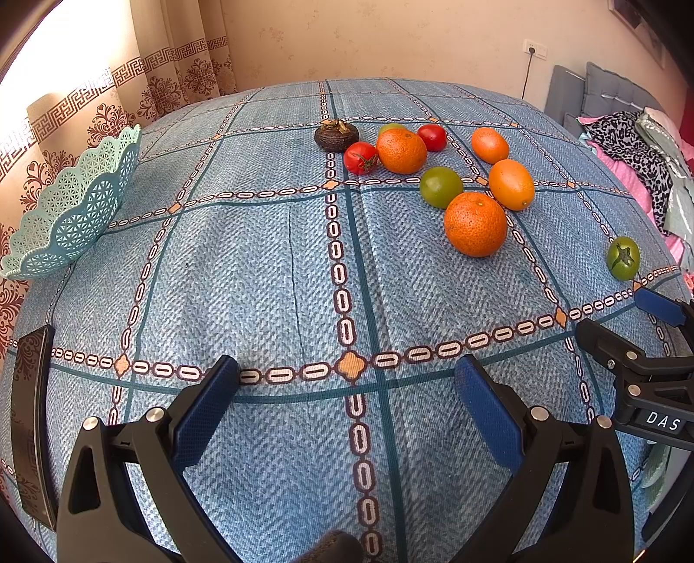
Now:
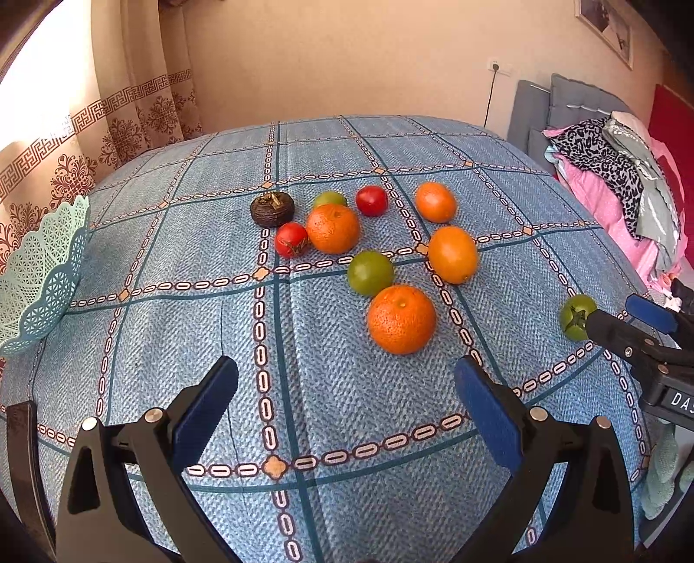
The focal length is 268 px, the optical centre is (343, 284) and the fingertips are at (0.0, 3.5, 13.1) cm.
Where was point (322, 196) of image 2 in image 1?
[387, 127]
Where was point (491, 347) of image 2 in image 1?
[551, 268]
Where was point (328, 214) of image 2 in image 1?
[399, 134]
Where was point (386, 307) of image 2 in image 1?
[466, 204]
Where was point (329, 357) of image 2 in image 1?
[407, 255]
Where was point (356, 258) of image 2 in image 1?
[426, 175]
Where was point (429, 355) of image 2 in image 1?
[500, 264]
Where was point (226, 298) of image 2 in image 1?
[294, 204]
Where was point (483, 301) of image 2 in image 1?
[540, 229]
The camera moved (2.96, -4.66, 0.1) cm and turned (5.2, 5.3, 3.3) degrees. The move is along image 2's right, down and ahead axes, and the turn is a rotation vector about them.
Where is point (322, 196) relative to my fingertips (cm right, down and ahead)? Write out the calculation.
In image 1: (387, 127)
Lens distortion: too large to triangulate
Estimated depth ≈ 21.3 cm
Right of the camera ≈ -1.8 cm
Down from the camera ≈ -7.2 cm
From the fingertips = (right, down, depth) - fingertips = (-1.8, -7.2, 21.3) - (0.0, 3.5, 13.1) = (-1.8, -10.7, 8.2) cm
Between the fingers? no
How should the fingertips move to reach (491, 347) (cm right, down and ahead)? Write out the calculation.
In image 1: (551, 268)
Lens distortion: too large to triangulate
Estimated depth ≈ 15.3 cm
Right of the camera ≈ 9.7 cm
Down from the camera ≈ 4.2 cm
From the fingertips = (right, down, depth) - fingertips = (9.7, 4.2, 15.3) - (0.0, 3.5, 13.1) = (9.7, 0.7, 2.2) cm
Between the fingers? no
